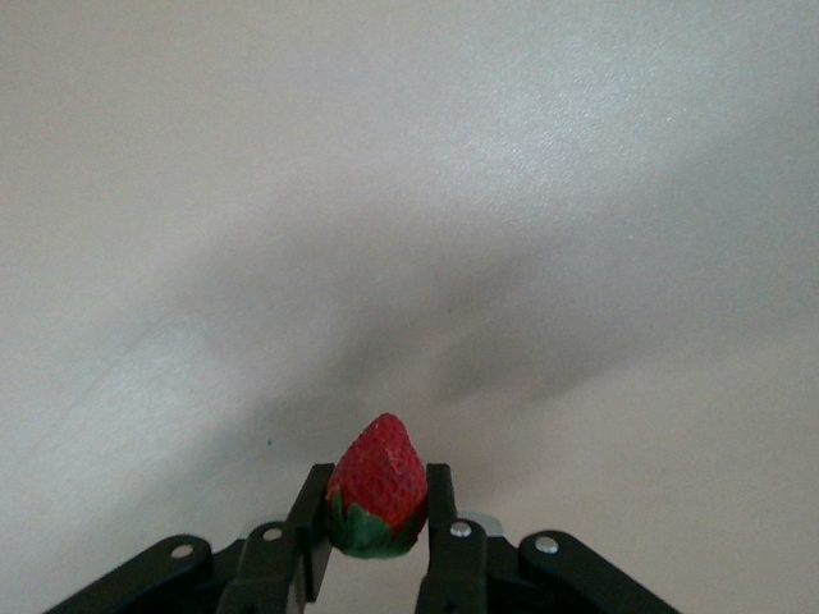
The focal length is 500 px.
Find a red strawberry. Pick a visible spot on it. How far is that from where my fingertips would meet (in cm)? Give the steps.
Where the fingertips would meet: pixel (380, 489), depth ~ 16.4 cm
Red strawberry: pixel (378, 484), depth ~ 13.3 cm
Ahead = object depth - fingertip depth = 13.3 - 16.4 = -3.1 cm
Right of the fingertips ~ 0.1 cm
Down from the fingertips ~ -1.2 cm
Distance = sqrt(ahead**2 + right**2 + down**2) = sqrt((-3.1)**2 + 0.1**2 + (-1.2)**2) = 3.3 cm
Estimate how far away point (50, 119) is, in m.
0.197
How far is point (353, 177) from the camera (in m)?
0.192
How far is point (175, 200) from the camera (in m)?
0.199
